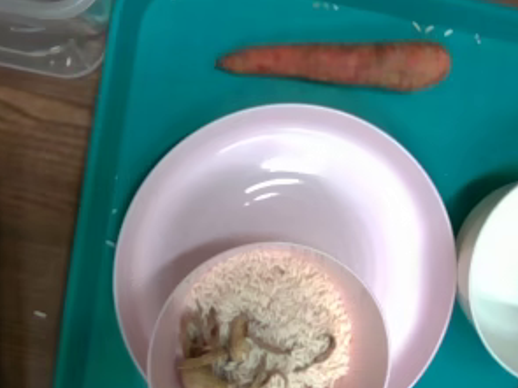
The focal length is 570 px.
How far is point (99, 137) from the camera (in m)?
0.29
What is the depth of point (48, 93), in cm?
30.2
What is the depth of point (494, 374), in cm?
34.6
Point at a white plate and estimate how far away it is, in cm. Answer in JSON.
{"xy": [292, 174], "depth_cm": 31.6}
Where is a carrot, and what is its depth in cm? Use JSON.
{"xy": [404, 65], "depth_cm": 30.0}
